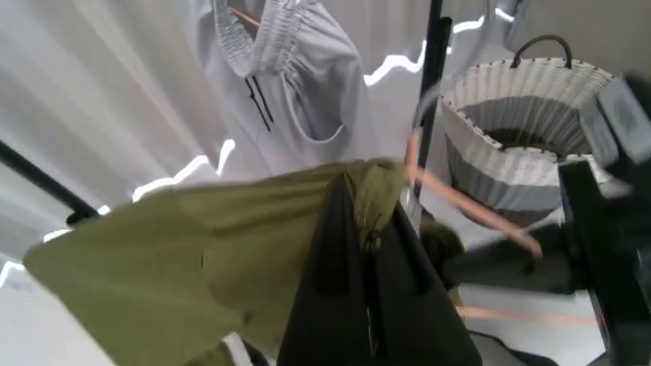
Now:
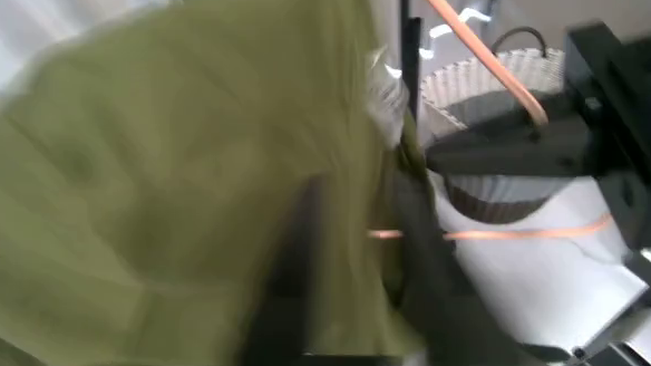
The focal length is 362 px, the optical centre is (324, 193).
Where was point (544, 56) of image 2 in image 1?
[568, 67]
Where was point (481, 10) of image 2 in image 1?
[507, 10]
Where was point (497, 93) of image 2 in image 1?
[515, 100]
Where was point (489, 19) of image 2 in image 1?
[514, 20]
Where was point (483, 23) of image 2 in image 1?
[507, 25]
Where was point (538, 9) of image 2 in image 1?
[566, 16]
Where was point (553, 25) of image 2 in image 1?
[579, 33]
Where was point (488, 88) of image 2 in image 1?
[507, 94]
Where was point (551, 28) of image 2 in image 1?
[576, 37]
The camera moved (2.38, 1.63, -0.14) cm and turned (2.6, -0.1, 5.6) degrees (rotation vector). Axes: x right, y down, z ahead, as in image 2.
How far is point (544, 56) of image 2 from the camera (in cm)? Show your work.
In image 1: (568, 67)
Lens distortion: small
Corrected for the turn = (568, 67) rotated by (-2.6, 0.1, -5.6) degrees = (553, 62)
Shift in x = 553 - 544 = 9 px, too small to triangulate
Depth ≈ 97.8 cm
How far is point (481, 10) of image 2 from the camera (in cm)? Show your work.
In image 1: (507, 10)
Lens distortion: small
Corrected for the turn = (507, 10) rotated by (-2.6, 0.1, -5.6) degrees = (486, 14)
Shift in x = 486 - 481 = 5 px, too small to triangulate
Depth ≈ 173.4 cm
